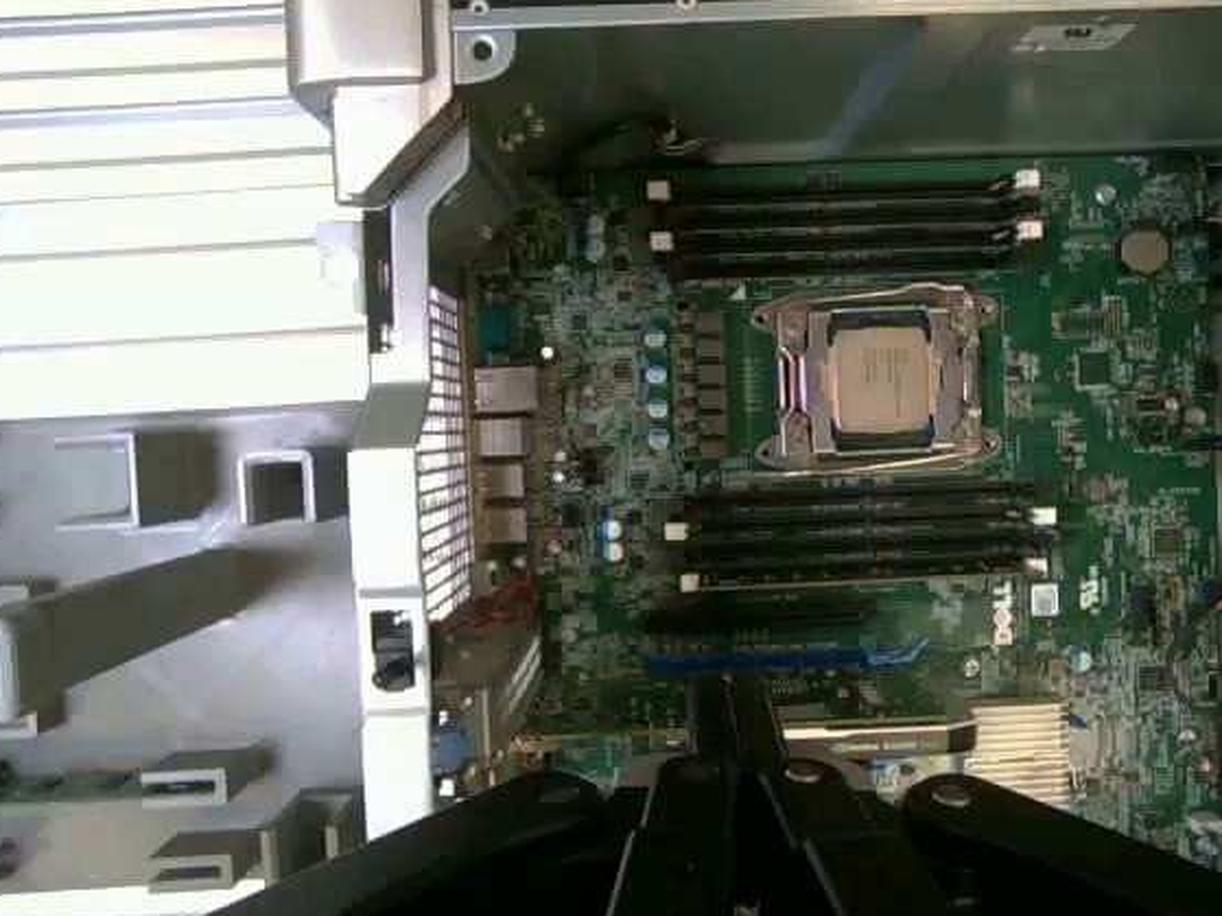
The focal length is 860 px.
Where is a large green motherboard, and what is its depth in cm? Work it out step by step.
Pixel: (995, 604)
Edges: (527, 510), (1216, 510)
Span in the image = 1216 - 527 = 689 px
Real span: about 28.7 cm
Distance = focal length * real span / span in the image = 860 * 28.7 / 689 = 35.8 cm
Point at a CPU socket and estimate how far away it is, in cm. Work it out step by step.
Pixel: (877, 368)
Edges: (779, 382), (977, 375)
Span in the image = sqrt((977 - 779)^2 + (382 - 375)^2) = 198 px
Real span: about 8.1 cm
Distance = focal length * real span / span in the image = 860 * 8.1 / 198 = 35.2 cm
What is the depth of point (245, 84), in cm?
37.6
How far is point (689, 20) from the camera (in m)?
0.207
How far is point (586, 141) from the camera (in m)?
0.312
